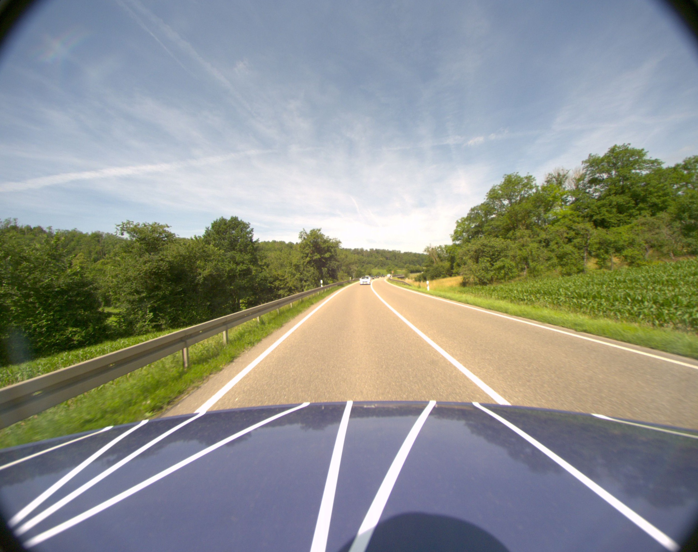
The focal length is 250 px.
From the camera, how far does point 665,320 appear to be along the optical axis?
9.13 metres

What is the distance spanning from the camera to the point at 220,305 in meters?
26.5

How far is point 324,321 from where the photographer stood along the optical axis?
358 inches

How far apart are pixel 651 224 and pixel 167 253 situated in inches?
2368

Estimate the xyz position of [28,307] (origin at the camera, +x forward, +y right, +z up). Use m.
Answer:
(14.67, -19.24, -1.73)

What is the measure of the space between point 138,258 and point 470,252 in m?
38.7

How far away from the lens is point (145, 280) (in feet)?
68.2

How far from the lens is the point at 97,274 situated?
63.8 ft

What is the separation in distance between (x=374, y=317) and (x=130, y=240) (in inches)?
896

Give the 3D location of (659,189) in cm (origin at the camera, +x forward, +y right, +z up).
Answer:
(3898, 4913, 1408)

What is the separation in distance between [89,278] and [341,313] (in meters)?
19.3

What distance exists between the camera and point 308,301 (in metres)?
14.9

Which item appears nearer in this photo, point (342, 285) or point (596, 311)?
point (596, 311)

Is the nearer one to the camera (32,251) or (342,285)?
(32,251)

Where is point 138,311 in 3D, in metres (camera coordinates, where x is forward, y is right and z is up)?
(20.44, -17.70, -2.73)

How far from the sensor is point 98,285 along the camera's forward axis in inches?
677

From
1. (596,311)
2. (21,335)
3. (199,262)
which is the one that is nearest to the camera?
(596,311)

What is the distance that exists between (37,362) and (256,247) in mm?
45488

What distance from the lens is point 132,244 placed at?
65.5 ft

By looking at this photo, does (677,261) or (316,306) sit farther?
(677,261)

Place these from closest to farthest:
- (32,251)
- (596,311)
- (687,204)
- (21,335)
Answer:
(596,311), (21,335), (32,251), (687,204)

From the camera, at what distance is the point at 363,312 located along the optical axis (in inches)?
435

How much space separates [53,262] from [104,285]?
5.41m
